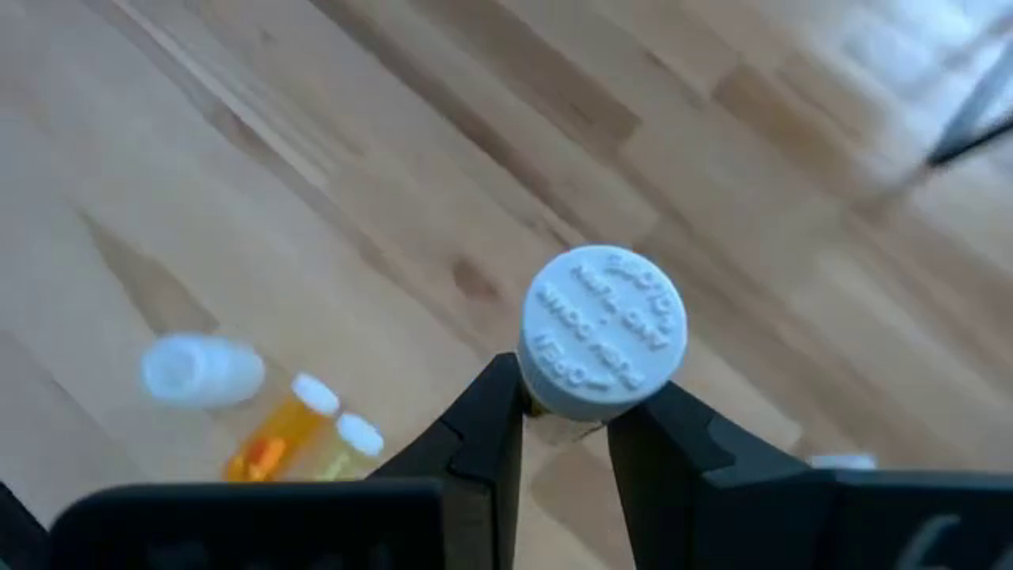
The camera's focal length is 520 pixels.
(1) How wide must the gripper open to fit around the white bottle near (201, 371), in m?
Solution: Approx. 0.033 m
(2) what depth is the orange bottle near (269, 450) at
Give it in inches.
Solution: Approx. 10.8 in
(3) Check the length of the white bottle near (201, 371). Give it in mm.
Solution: Approx. 63 mm
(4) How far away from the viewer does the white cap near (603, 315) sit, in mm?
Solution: Approx. 67 mm
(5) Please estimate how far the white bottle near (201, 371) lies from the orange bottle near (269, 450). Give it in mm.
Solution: Approx. 66 mm
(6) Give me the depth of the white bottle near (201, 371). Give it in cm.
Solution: Approx. 23.1 cm
